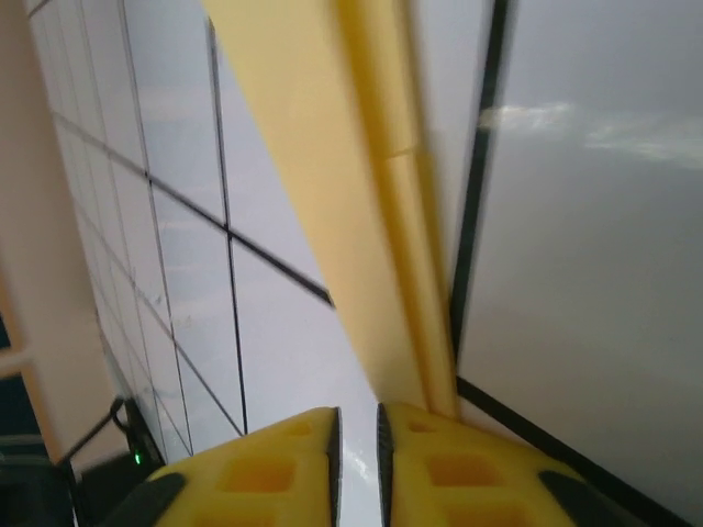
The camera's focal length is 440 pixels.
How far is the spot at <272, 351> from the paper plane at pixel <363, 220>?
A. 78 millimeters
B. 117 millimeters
A
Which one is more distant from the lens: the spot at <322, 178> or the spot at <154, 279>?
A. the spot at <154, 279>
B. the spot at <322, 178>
A
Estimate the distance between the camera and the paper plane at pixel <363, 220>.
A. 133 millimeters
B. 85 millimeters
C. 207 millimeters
B
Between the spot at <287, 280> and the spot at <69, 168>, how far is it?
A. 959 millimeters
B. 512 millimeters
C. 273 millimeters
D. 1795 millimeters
B
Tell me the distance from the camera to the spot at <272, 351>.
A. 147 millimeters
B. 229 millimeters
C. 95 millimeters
A
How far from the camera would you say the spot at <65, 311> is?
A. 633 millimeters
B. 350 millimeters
A
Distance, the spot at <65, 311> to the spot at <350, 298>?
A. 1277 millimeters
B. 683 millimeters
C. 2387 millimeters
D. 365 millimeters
B
